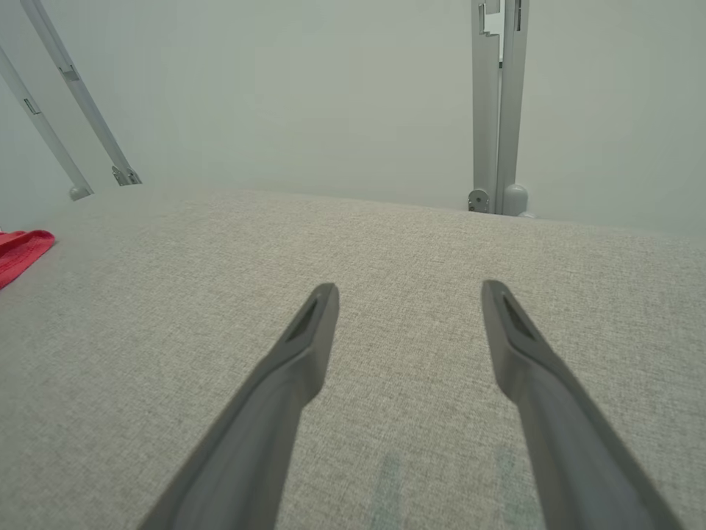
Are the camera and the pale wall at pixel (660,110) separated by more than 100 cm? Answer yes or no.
no
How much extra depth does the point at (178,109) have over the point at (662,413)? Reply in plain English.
The point at (178,109) sits 71.6 cm further back.
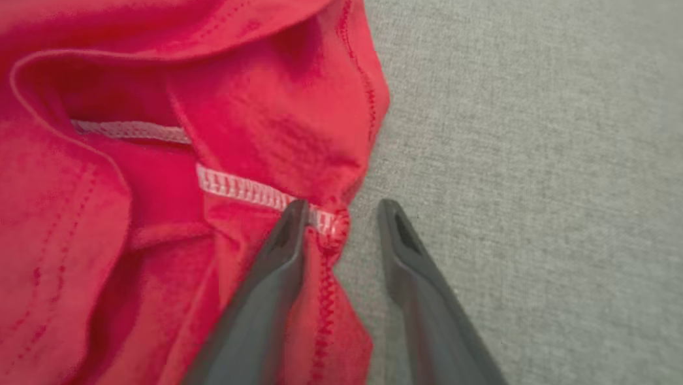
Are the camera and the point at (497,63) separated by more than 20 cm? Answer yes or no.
no
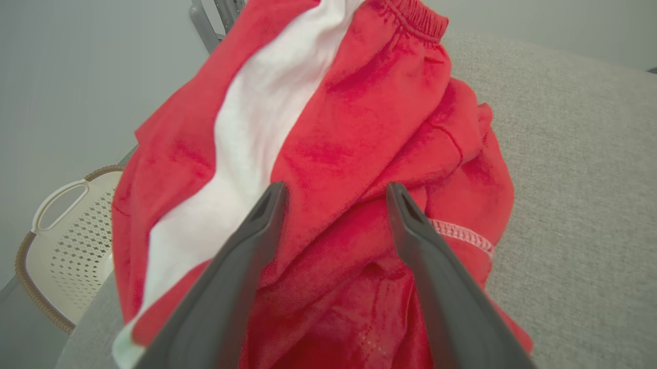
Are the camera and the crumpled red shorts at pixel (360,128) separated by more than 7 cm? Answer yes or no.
yes
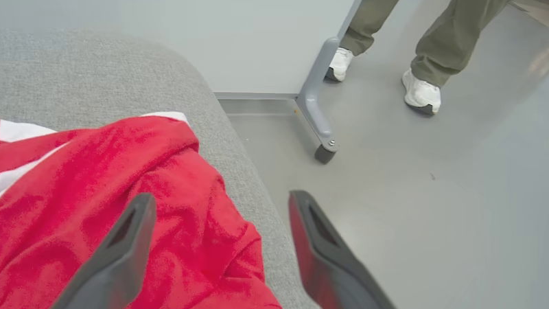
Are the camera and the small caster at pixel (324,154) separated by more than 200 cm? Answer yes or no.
no
